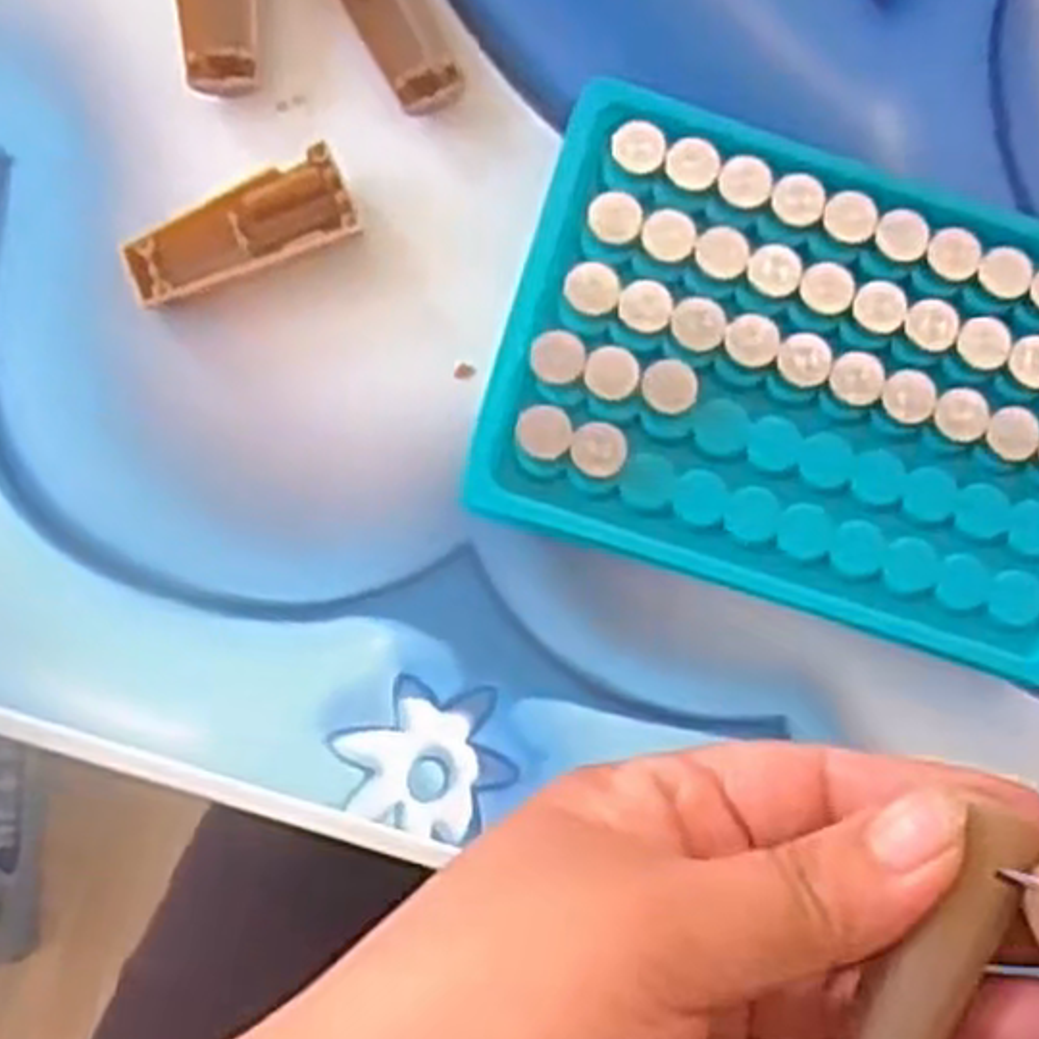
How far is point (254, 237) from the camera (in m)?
0.294
